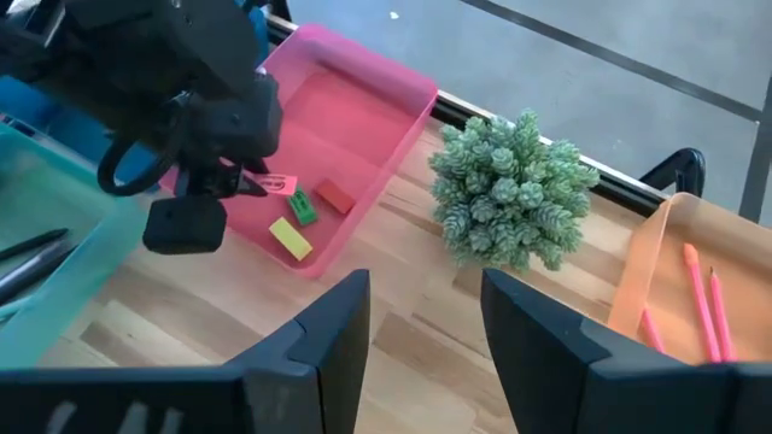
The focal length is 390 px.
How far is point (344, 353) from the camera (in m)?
0.07
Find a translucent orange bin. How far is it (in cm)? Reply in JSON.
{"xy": [732, 241], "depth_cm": 41.2}
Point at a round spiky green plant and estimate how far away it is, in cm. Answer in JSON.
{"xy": [513, 182], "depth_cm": 30.5}
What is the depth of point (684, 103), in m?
1.66
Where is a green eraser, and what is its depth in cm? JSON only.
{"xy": [298, 200], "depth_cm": 43.2}
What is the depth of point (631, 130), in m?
1.59
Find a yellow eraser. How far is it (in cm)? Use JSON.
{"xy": [287, 235], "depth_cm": 41.7}
